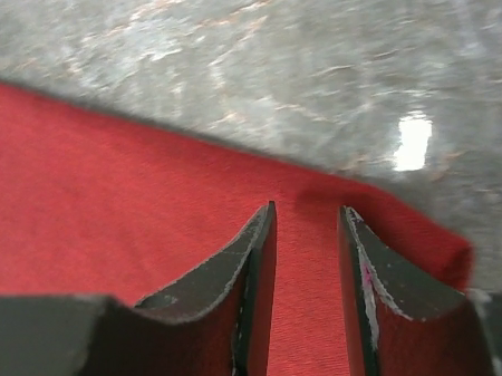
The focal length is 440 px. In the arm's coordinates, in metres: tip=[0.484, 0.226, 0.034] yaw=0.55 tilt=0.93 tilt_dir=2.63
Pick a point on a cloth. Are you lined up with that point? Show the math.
Cloth: at (80, 201)
Spot straight below the gripper: (329, 210)
Offset right in the picture ~ -0.172 m
Offset up in the picture ~ -0.013 m, ignoring height (the point only appears above the landing spot because of the viewpoint)
Picture right, in the arm's axes = (cos(yaw), sin(yaw)) = (cos(0.55), sin(0.55)) = (0.853, 0.523)
Picture up, in the arm's axes = (-sin(yaw), cos(yaw)) = (-0.523, 0.853)
Move = offset right * picture right + offset up * picture up = -0.172 * (0.853, 0.523) + (-0.013) * (-0.523, 0.853) = (-0.140, -0.101) m
New position = tip + move = (0.484, 0.226) + (-0.140, -0.101) = (0.344, 0.125) m
Length of the move = sqrt((-0.140)**2 + (-0.101)**2) = 0.173 m
Lined up (within 0.02 m)? 0.173 >= 0.02, so no
